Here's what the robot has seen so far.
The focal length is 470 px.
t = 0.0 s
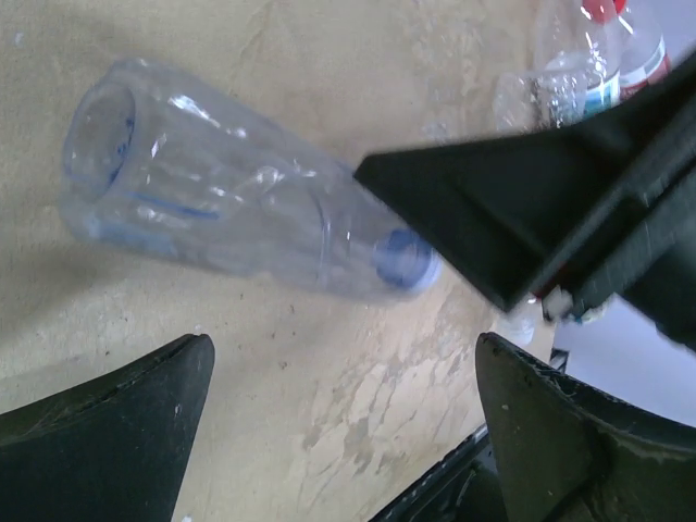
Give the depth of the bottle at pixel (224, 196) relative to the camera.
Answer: 7.8 inches
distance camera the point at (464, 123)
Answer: 12.9 inches
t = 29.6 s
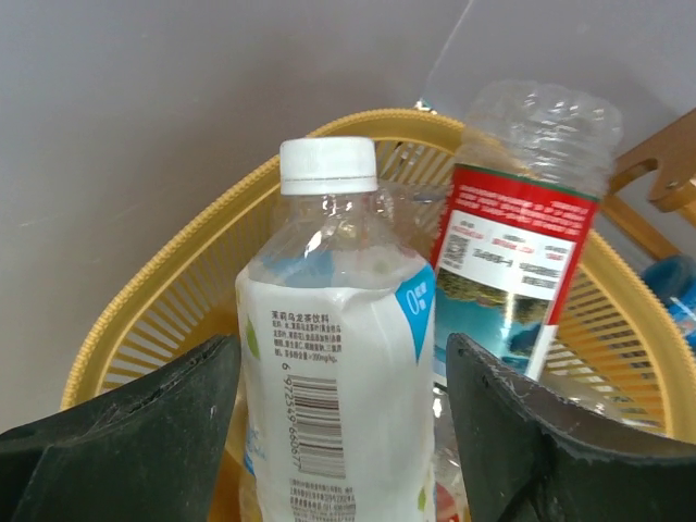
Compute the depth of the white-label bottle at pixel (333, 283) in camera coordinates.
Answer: 5.2 inches
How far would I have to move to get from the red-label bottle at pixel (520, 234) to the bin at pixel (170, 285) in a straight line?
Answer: 5.7 inches
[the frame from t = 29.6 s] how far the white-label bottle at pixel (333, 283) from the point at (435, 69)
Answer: 18.3 inches
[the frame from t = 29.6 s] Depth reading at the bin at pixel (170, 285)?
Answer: 8.0 inches
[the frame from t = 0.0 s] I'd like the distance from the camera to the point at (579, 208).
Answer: 5.9 inches
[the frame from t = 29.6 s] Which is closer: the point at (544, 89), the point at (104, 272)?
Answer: the point at (544, 89)
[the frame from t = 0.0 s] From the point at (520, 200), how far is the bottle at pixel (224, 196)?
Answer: 4.6 inches
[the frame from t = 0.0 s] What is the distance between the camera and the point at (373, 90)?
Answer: 9.8 inches
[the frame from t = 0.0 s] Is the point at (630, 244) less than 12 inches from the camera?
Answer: yes
